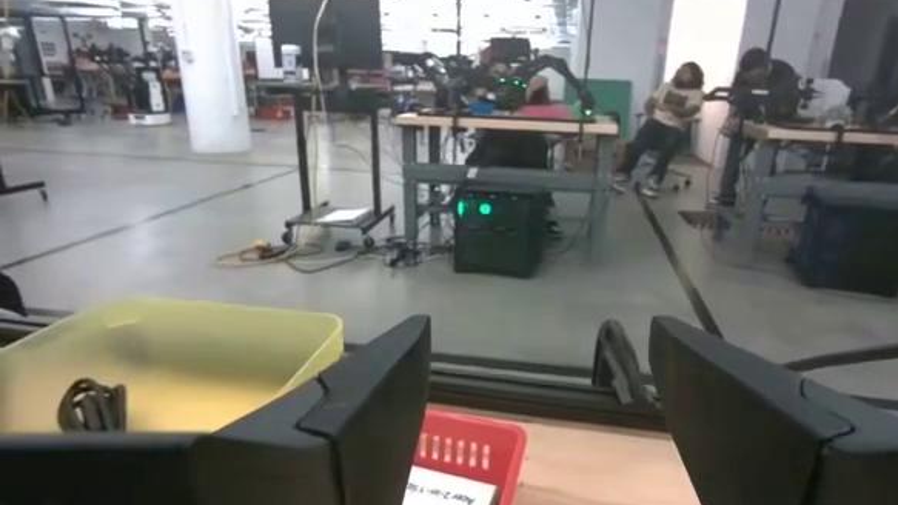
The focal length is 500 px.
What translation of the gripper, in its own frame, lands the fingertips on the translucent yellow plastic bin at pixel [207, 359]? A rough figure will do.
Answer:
9 inches to the left, 6 inches down and 9 inches forward
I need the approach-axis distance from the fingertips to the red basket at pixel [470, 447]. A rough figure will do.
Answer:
Roughly 5 inches
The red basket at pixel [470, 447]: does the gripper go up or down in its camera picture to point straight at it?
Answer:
Down
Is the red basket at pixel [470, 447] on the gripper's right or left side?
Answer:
Left
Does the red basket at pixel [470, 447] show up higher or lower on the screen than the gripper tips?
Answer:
Lower
